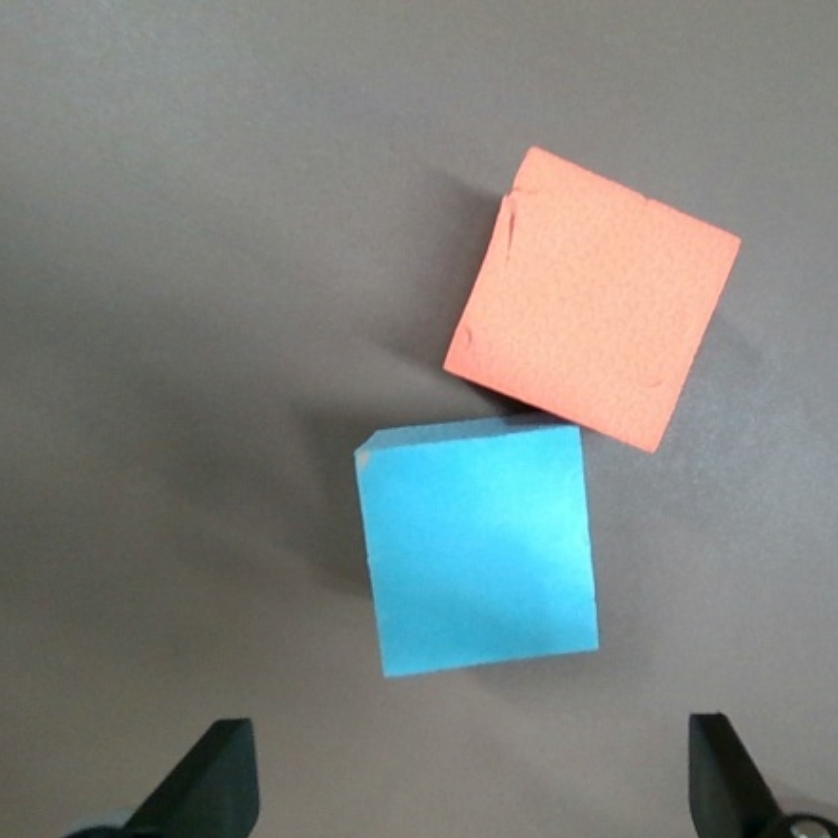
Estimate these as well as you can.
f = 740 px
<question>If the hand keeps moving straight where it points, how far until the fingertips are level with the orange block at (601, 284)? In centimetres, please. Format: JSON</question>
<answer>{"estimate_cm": 3.3}</answer>
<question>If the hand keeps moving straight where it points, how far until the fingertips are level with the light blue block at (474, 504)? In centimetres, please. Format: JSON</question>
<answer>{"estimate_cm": 3.3}</answer>
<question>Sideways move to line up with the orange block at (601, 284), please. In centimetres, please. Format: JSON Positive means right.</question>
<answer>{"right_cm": 3.1}</answer>
